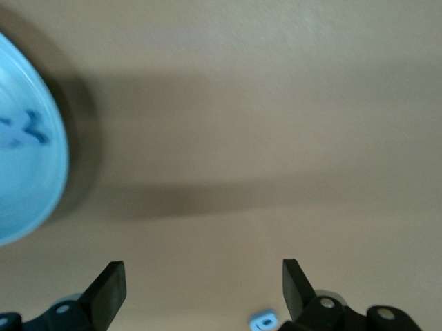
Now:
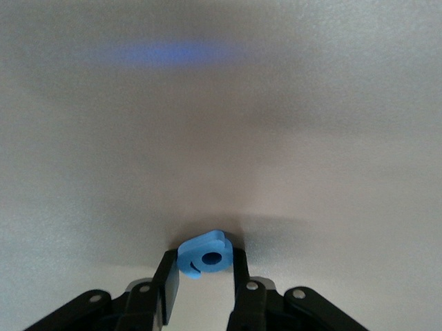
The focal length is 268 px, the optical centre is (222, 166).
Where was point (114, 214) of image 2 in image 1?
[230, 308]
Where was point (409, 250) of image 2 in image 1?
[365, 297]
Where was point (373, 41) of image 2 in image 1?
[322, 233]
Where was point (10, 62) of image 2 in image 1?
[197, 263]
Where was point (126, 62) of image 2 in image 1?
[238, 255]
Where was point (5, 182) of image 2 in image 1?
[185, 304]
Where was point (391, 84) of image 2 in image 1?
[332, 242]
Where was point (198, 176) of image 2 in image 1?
[266, 286]
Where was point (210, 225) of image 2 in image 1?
[273, 304]
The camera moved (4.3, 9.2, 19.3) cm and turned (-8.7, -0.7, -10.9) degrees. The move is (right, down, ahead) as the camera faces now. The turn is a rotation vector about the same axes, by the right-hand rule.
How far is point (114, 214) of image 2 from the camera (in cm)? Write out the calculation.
Same point in image 1: (230, 308)
Lens distortion: small
Corrected for the turn = (230, 308) rotated by (8.7, 0.7, 10.9) degrees = (211, 259)
Parallax in x = 211 − 114 = 97 px
Pixels from centre = 211 − 222 = -11 px
Depth = (focal length × move right − pixels from centre × move ahead) / parallax = (268 × 4.3 − (-11) × 19.3) / 97 = (1152.4 − (-212.3)) / 97 = 1364.7 / 97 = 14.1 cm
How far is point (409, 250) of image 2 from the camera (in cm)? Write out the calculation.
Same point in image 1: (365, 297)
Lens distortion: small
Corrected for the turn = (365, 297) rotated by (8.7, 0.7, 10.9) degrees = (338, 273)
Parallax in x = 338 − 409 = -71 px
Pixels from centre = 338 − 222 = 116 px
Depth = (focal length × move right − pixels from centre × move ahead) / parallax = (268 × 4.3 − 116 × 19.3) / (-71) = (1152.4 − 2238.8) / (-71) = -1086.4 / (-71) = 15.3 cm
